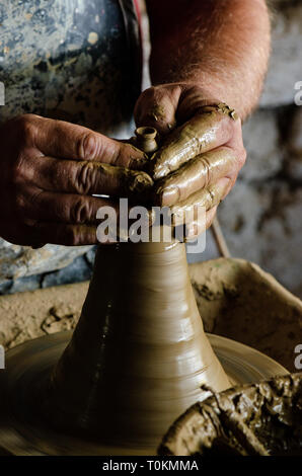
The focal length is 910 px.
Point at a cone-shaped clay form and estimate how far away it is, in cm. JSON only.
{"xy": [134, 349], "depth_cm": 104.8}
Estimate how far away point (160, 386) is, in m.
1.047
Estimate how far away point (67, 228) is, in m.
0.993
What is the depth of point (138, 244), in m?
1.038
